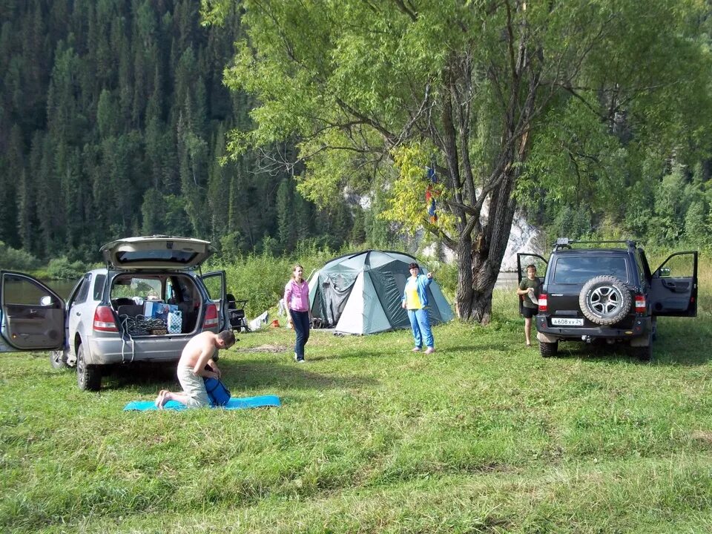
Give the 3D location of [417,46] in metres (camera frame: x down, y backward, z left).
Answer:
(-3.69, -10.00, -1.02)

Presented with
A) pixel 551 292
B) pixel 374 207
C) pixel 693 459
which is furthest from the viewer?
pixel 374 207

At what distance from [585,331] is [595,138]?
181 inches

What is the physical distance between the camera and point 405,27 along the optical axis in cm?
1079

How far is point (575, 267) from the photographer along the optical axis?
932 cm

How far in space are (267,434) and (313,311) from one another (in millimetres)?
9983

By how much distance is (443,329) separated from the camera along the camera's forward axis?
12.5 meters

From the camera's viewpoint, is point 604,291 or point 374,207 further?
point 374,207

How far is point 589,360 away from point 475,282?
3.89 metres

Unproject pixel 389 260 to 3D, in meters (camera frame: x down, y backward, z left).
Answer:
(-0.16, -14.95, -0.84)

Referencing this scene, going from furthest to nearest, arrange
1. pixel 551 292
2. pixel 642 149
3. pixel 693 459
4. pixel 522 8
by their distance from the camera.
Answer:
pixel 642 149 → pixel 522 8 → pixel 551 292 → pixel 693 459

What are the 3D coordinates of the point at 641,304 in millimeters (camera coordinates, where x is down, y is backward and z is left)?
(537, -8570, -4099)

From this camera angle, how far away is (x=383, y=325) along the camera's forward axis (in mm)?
13766

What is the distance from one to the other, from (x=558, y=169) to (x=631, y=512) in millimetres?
8622

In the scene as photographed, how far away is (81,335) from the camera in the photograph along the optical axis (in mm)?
7488

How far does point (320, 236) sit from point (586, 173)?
210 feet

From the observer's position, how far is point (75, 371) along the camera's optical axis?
8.94 metres

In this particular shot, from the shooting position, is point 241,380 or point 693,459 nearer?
point 693,459

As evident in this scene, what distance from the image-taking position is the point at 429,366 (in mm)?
8766

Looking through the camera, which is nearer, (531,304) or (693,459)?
(693,459)

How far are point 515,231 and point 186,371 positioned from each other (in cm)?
5758

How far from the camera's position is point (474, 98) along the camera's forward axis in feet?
41.3

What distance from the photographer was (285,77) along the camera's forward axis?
1223 centimetres
